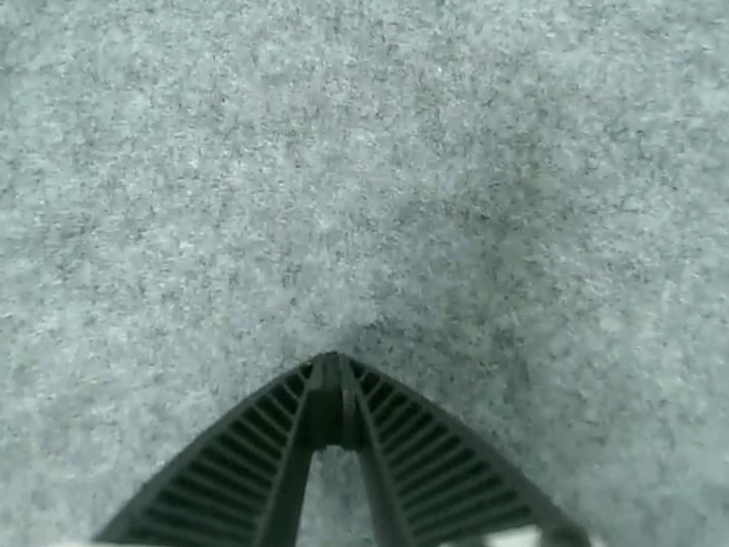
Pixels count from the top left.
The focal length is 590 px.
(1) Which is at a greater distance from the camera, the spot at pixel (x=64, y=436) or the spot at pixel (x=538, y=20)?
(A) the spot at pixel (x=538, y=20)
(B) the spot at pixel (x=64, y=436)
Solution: (A) the spot at pixel (x=538, y=20)
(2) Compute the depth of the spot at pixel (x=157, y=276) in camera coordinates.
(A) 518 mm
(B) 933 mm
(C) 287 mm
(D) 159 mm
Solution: (D) 159 mm
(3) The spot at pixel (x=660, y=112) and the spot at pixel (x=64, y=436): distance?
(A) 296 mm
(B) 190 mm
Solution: (B) 190 mm
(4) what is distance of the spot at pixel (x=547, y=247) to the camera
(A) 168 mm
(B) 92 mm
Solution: (A) 168 mm
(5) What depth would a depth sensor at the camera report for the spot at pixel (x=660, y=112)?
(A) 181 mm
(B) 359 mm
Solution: (A) 181 mm
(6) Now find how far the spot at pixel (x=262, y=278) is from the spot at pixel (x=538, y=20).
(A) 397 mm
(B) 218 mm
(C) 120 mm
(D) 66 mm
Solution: (C) 120 mm
